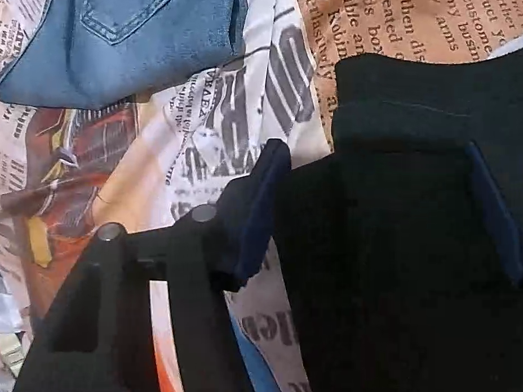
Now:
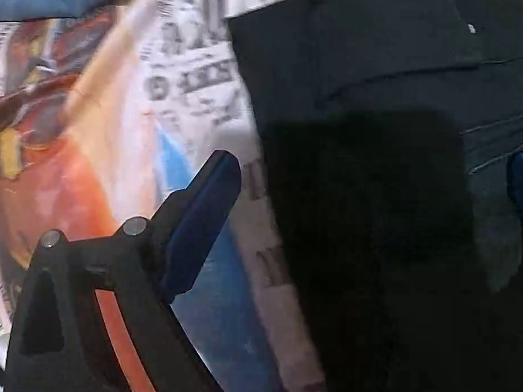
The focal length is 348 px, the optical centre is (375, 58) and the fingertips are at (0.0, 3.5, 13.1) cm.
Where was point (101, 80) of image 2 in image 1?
[125, 188]
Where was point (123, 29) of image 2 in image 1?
[144, 145]
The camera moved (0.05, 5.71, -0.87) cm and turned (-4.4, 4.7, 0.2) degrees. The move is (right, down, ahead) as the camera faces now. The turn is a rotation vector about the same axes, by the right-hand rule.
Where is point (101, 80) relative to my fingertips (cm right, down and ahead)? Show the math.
Same point in image 1: (125, 188)
Lens distortion: too large to triangulate
Estimated depth ~ 16.6 cm
Right of the camera ~ -17.1 cm
Down from the camera ~ 1.4 cm
Offset = (right, down, depth) - fingertips = (-17.1, 1.4, 16.6) - (0.0, 3.5, 13.1) = (-17.1, -2.1, 3.5) cm
Is that point where the fingertips would close? no
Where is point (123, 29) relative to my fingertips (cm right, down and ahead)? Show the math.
Same point in image 1: (144, 145)
Lens distortion: too large to triangulate
Estimated depth ~ 17.1 cm
Right of the camera ~ -15.4 cm
Down from the camera ~ -1.7 cm
Offset = (right, down, depth) - fingertips = (-15.4, -1.7, 17.1) - (0.0, 3.5, 13.1) = (-15.4, -5.2, 4.0) cm
Is that point where the fingertips would close? no
